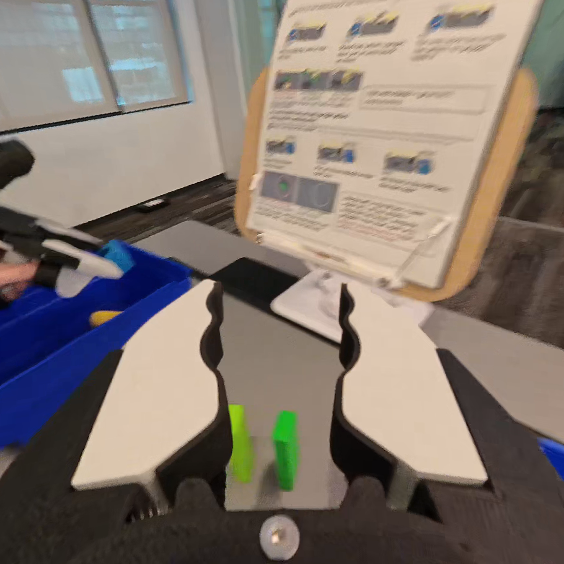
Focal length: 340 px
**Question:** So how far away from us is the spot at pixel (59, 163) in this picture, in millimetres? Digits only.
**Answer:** 2584

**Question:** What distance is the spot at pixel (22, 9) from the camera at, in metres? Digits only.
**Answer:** 2.287

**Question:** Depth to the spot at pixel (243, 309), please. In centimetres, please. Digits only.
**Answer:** 58.0

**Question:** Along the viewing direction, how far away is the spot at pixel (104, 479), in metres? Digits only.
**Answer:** 0.060

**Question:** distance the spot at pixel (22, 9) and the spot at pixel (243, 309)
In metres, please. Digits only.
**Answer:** 2.925

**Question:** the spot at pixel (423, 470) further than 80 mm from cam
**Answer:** no

